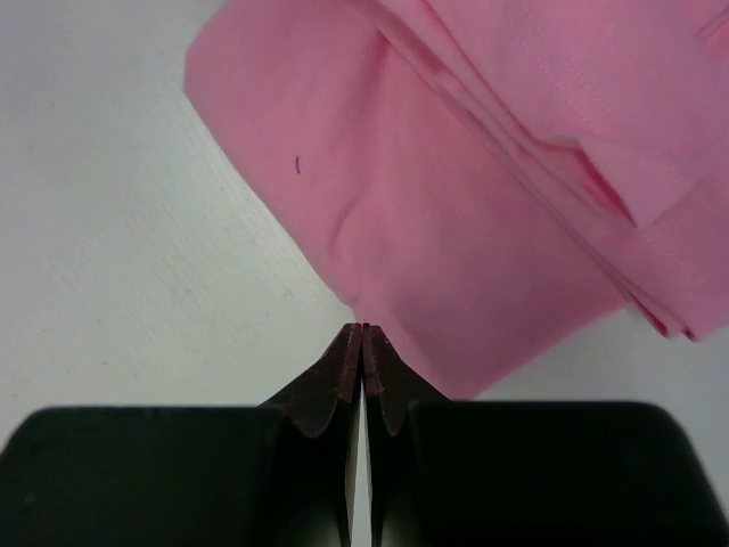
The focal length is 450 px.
measured depth of the point at (175, 29) - 0.19 m
farther target (the point at (353, 283), the point at (179, 315)) - the point at (179, 315)
the point at (623, 237) depth estimate - 0.14 m
direct distance the point at (179, 315)–the point at (531, 106) - 0.18 m
